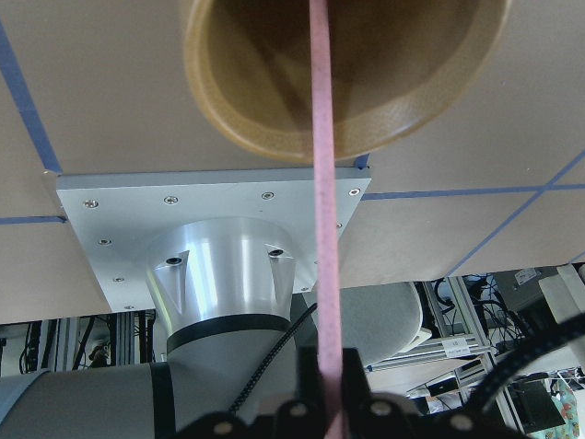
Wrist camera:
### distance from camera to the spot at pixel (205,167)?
Roughly 33.5 cm.

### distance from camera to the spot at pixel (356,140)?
Roughly 18.6 cm.

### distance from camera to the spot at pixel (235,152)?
Roughly 32.5 cm.

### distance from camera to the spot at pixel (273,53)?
Roughly 18.4 cm.

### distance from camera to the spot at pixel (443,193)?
Roughly 43.7 cm.

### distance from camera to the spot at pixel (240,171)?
Roughly 34.7 cm.

